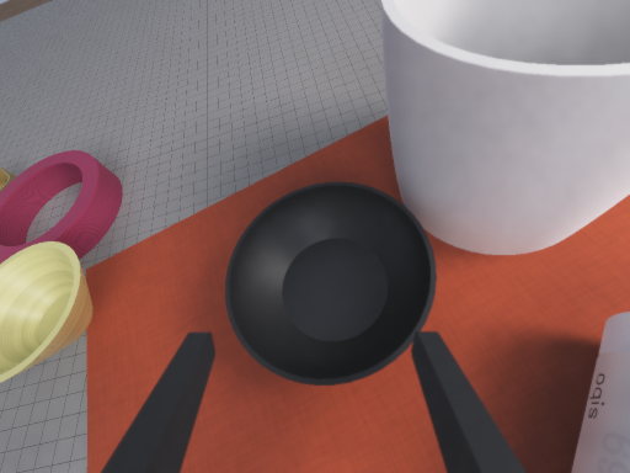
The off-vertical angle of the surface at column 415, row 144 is 2°.
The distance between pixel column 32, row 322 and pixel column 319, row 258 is 19.0 centimeters.
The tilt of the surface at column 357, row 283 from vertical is 90°.
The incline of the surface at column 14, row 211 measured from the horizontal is 90°.
